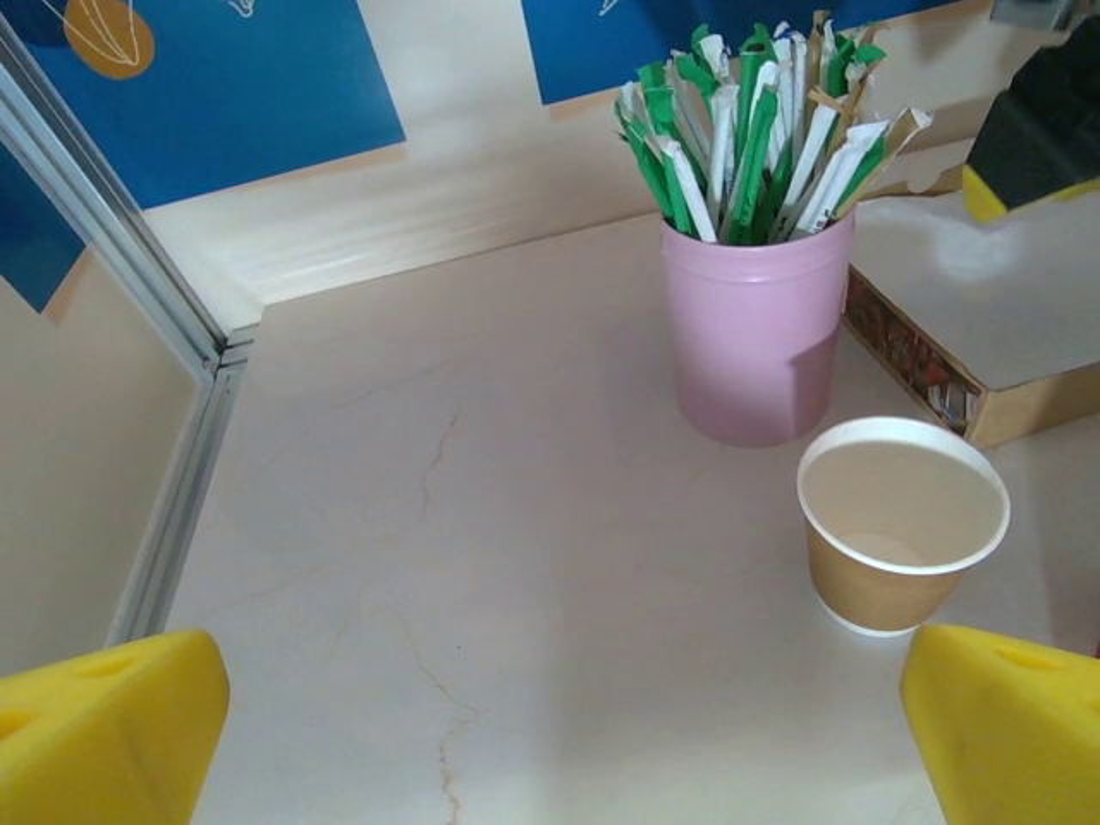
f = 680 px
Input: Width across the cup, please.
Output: 10.2 centimetres.
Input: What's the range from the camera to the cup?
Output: 37.2 centimetres.
